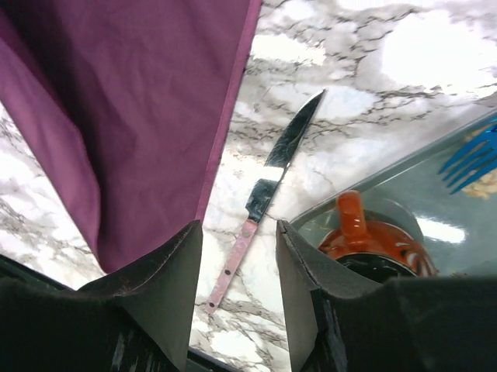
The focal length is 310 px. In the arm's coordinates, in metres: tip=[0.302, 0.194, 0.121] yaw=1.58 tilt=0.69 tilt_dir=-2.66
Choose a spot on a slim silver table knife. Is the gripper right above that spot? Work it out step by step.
Slim silver table knife: pixel (280, 156)
Spot straight below the gripper: (289, 178)
Gap right in the image ≈ -0.007 m
Gap up in the image ≈ 0.017 m
Image right, in the arm's axes = (cos(yaw), sin(yaw)) = (cos(1.58), sin(1.58)) = (-0.009, 1.000)
Image up, in the arm's axes = (-sin(yaw), cos(yaw)) = (-1.000, -0.009)
Move = gap right × image right + gap up × image up = -0.007 × (-0.009, 1.000) + 0.017 × (-1.000, -0.009) = (-0.017, -0.007) m
New position = tip + move = (0.302, 0.194) + (-0.017, -0.007) = (0.285, 0.187) m
Distance to move = √((-0.017)² + (-0.007)²) = 0.018 m
Lined up (within 0.02 m)? 0.018 < 0.02, so yes
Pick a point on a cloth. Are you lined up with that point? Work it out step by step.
Cloth: pixel (119, 88)
Spot straight below the gripper: (289, 178)
Gap right in the image ≈ -0.155 m
Gap up in the image ≈ 0.073 m
Image right, in the arm's axes = (cos(yaw), sin(yaw)) = (cos(1.58), sin(1.58)) = (-0.009, 1.000)
Image up, in the arm's axes = (-sin(yaw), cos(yaw)) = (-1.000, -0.009)
Move = gap right × image right + gap up × image up = -0.155 × (-0.009, 1.000) + 0.073 × (-1.000, -0.009) = (-0.072, -0.156) m
New position = tip + move = (0.302, 0.194) + (-0.072, -0.156) = (0.230, 0.038) m
Distance to move = √((-0.072)² + (-0.156)²) = 0.172 m
Lined up (within 0.02 m)? 0.172 ≥ 0.02, so no
